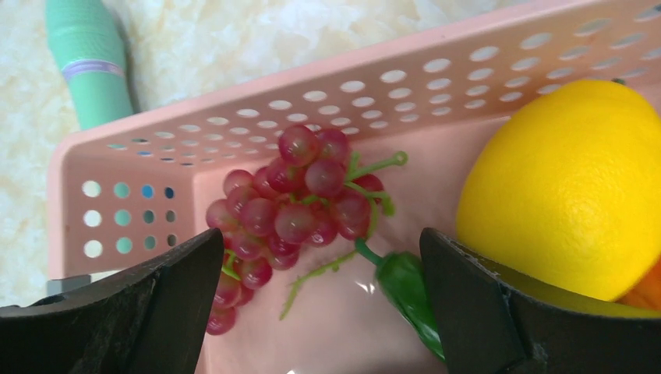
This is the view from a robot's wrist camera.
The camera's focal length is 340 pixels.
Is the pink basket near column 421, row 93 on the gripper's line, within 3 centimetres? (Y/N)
N

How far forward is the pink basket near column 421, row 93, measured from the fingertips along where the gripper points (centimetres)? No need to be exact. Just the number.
4

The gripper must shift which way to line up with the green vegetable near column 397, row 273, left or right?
right

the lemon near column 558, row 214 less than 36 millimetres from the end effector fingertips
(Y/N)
N

